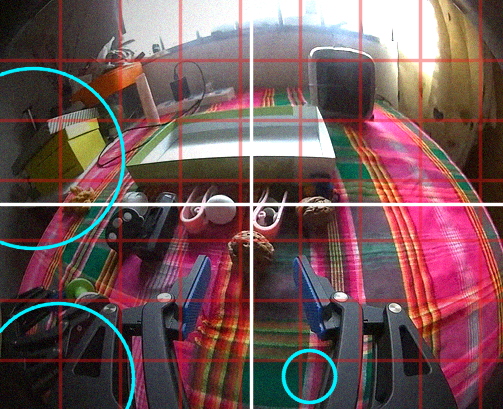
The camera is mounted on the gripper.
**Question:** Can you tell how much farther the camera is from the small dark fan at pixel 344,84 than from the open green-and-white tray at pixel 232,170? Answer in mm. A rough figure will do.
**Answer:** 53 millimetres

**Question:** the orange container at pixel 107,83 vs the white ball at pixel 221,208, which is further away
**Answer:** the orange container

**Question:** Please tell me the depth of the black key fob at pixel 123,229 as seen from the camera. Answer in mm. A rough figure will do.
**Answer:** 157 millimetres

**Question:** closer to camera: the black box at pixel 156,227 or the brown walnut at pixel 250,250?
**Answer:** the brown walnut

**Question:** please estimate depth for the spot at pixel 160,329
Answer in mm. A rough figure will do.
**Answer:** 55 millimetres

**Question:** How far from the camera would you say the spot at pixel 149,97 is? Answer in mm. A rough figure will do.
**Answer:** 362 millimetres

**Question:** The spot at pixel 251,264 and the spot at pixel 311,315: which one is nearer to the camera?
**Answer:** the spot at pixel 311,315

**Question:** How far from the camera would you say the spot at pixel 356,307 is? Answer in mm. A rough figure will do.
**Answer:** 65 millimetres

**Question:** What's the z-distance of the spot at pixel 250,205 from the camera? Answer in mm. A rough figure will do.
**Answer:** 177 millimetres

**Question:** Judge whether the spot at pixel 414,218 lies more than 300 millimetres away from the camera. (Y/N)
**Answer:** N

